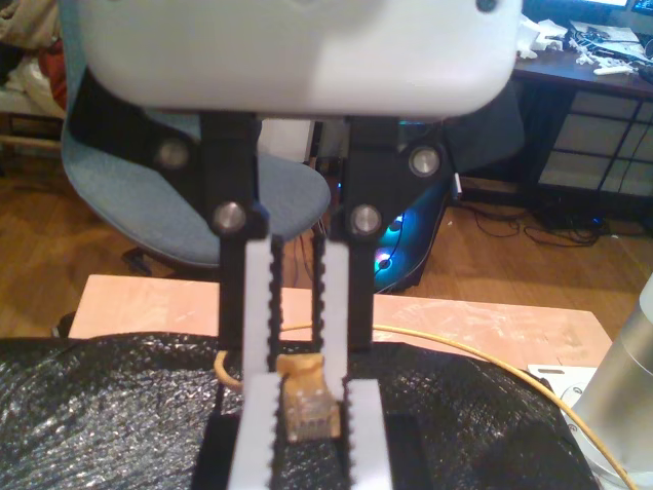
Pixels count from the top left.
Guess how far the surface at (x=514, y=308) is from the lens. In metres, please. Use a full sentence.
The depth of the surface at (x=514, y=308) is 0.762 m.
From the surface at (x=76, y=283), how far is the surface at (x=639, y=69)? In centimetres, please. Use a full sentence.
The straight-line distance between the surface at (x=76, y=283) and the surface at (x=639, y=69) is 170.8 cm.
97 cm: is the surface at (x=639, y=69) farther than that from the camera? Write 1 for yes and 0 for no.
1
